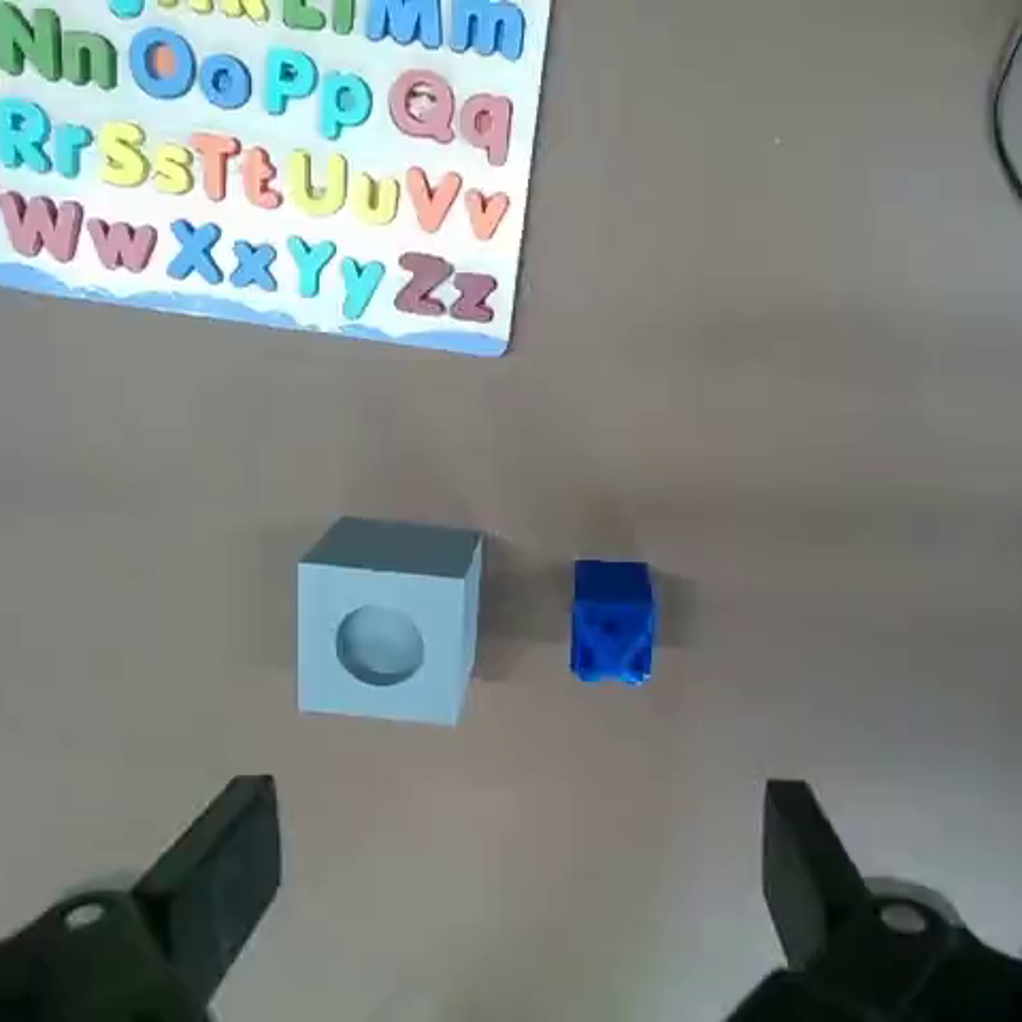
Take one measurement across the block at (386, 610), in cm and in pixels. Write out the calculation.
Real size: about 11.4 cm
Edge pixels: (377, 716), (394, 523)
Size in the image = sqrt((394 - 377)^2 + (716 - 523)^2) = 194 px
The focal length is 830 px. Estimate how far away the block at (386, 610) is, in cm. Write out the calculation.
Depth = focal length * real size / size in the image = 830 * 11.4 / 194 = 48.8 cm
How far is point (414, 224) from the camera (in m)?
0.457
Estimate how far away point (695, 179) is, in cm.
45.1
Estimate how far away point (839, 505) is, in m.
0.505
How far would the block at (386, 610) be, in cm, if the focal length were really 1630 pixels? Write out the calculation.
Depth = focal length * real size / size in the image = 1630 * 11.4 / 194 = 95.8 cm
